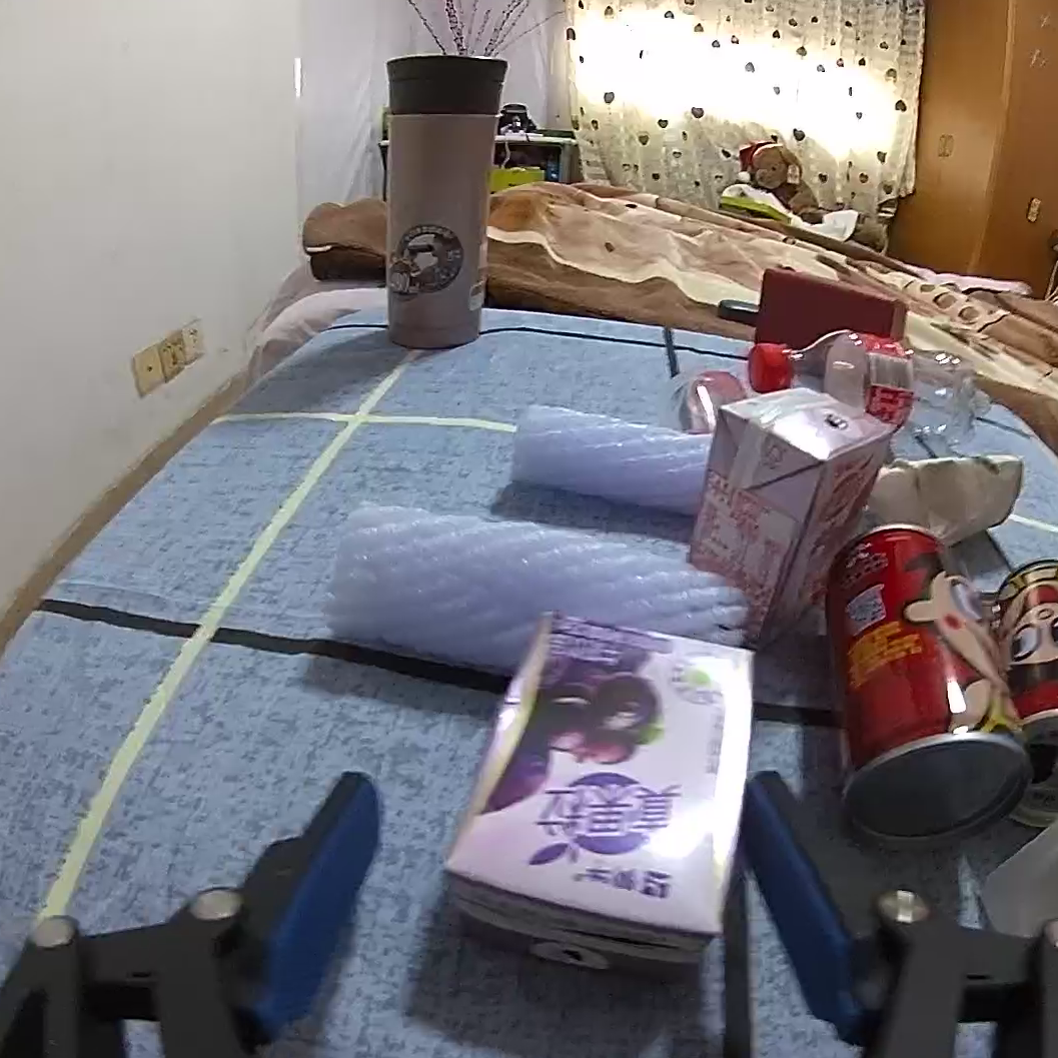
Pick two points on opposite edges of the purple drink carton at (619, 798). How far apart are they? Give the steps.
Physical size ≈ 5.0 cm
Edges: (478, 771), (738, 821)
Size in pixels = √((738 - 478)² + (821 - 771)²) = 265 px
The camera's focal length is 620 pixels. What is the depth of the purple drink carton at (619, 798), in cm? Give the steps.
Depth = focal length · physical size / size in pixels = 620 · 5.0 / 265 = 11.7 cm
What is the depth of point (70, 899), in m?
0.11
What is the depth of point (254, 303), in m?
1.30
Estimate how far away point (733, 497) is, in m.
0.17
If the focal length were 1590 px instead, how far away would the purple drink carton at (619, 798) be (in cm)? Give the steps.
Depth = focal length · physical size / size in pixels = 1590 · 5.0 / 265 = 30.0 cm
